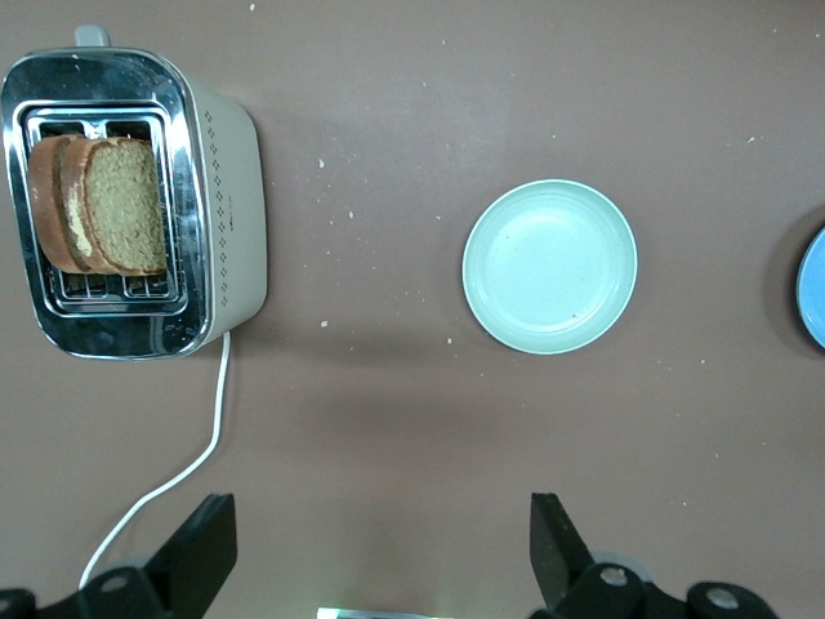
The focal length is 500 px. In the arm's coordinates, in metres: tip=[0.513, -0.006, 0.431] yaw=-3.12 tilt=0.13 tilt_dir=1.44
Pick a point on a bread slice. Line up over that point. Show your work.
Bread slice: at (107, 174)
Spot straight below the gripper: (414, 288)
Error right in the image ≈ -0.219 m
Error up in the image ≈ 0.124 m
Image right, in the arm's axes = (cos(yaw), sin(yaw)) = (cos(-3.12), sin(-3.12)) = (-1.000, -0.022)
Image up, in the arm's axes = (-sin(yaw), cos(yaw)) = (0.022, -1.000)
Move = error right × image right + error up × image up = -0.219 × (-1.000, -0.022) + 0.124 × (0.022, -1.000) = (0.222, -0.119) m
New position = tip + move = (0.513, -0.006) + (0.222, -0.119) = (0.735, -0.125) m
Length of the move = √(0.222² + (-0.119)²) = 0.252 m
Lined up to begin with (within 0.02 m)? 0.252 ≥ 0.02, so no
